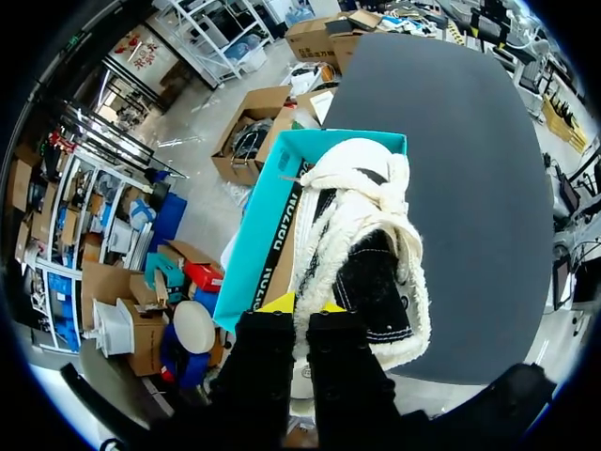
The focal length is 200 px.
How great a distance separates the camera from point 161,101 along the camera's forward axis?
2953mm

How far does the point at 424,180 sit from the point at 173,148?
3.162m

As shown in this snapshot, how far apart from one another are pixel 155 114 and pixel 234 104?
128.07 inches

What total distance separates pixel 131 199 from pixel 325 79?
2.306 m

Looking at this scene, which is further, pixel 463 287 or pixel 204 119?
pixel 204 119

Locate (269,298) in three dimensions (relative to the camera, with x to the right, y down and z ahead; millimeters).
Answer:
(-66, 159, 380)

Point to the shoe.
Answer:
(362, 235)

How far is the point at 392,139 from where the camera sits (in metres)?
0.254

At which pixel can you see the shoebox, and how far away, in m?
(268, 211), 0.341 m

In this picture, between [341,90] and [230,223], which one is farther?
[230,223]

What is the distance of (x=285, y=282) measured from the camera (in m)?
0.383

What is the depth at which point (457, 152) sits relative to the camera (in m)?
0.328

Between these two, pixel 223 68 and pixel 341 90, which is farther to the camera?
pixel 223 68

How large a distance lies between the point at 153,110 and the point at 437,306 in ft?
18.189

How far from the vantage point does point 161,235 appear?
1587 mm

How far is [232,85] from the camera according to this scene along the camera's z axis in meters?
2.314

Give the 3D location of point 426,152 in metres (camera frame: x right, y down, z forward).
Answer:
(0.275, -0.150, 0.359)

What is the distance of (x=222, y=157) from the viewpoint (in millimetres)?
1302

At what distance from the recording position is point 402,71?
441 mm
